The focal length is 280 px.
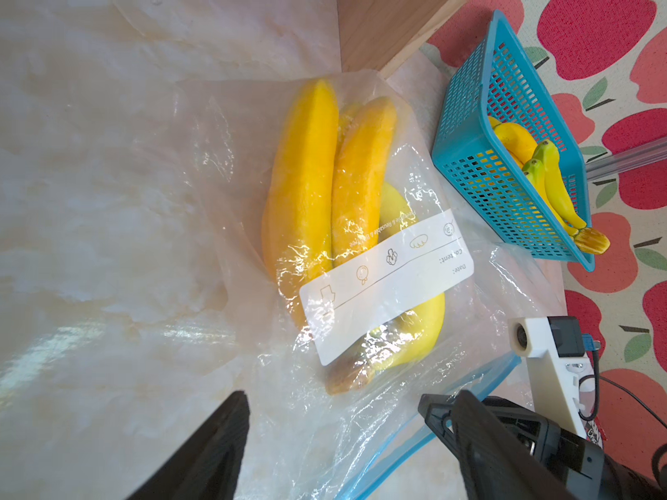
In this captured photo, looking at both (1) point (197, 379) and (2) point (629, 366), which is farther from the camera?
(2) point (629, 366)

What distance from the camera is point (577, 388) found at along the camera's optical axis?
20.1 centimetres

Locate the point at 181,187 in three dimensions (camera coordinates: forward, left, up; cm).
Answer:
(22.0, 11.4, 4.4)

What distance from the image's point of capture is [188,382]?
0.199m

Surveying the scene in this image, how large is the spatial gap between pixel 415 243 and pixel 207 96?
208mm

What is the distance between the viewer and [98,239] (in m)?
0.188

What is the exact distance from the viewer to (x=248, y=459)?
0.210 m

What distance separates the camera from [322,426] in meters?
0.243

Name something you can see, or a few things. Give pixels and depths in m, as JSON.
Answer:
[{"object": "white label", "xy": [392, 280], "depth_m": 0.180}]

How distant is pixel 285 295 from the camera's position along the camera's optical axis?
0.538 ft

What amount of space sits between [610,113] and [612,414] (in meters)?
0.595

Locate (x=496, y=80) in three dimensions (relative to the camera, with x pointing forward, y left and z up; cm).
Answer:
(48.1, -29.6, 28.8)

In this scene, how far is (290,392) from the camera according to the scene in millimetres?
235

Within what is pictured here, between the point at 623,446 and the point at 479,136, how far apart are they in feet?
2.200

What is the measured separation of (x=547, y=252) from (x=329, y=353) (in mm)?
470

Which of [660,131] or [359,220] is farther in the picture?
[660,131]

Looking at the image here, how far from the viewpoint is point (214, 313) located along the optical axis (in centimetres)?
21.6

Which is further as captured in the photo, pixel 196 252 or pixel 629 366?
pixel 629 366
